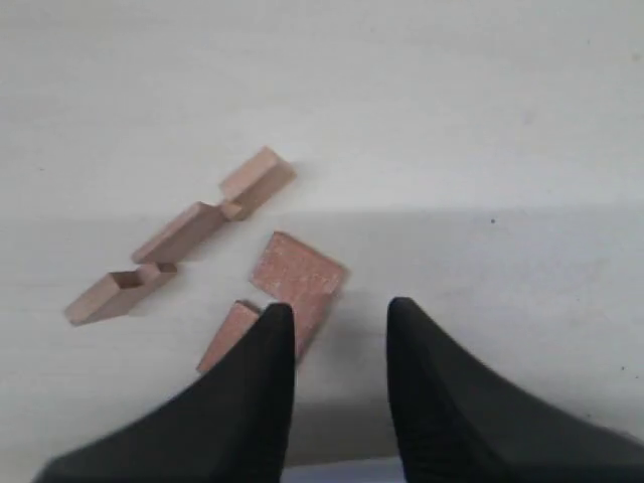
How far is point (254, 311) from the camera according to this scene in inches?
6.15

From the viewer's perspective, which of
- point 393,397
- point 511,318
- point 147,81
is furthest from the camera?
point 147,81

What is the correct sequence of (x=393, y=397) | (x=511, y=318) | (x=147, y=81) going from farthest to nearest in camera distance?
(x=147, y=81) > (x=511, y=318) > (x=393, y=397)

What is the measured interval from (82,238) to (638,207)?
0.175m

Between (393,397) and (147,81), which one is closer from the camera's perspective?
(393,397)

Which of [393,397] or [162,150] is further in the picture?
[162,150]

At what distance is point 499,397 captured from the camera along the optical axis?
0.239 feet

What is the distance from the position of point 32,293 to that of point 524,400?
160 millimetres

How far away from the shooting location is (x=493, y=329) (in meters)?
0.150

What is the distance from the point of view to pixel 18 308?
0.558 ft

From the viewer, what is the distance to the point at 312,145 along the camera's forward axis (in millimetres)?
161

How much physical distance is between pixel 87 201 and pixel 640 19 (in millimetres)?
185

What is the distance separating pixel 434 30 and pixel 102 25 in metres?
0.113

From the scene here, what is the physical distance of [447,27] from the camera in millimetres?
158

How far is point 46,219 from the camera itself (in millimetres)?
171

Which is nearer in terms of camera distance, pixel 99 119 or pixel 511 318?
pixel 511 318

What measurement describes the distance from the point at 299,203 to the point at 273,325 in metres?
0.064

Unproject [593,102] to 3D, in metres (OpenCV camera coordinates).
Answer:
(0.082, -0.036, 0.151)

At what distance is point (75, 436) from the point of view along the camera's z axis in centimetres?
16.4

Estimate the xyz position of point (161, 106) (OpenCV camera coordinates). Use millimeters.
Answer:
(-54, -39, 168)

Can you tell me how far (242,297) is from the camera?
16.0 centimetres

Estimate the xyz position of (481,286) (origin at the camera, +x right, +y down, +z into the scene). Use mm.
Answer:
(49, 19, 151)

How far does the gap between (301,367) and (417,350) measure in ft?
0.244
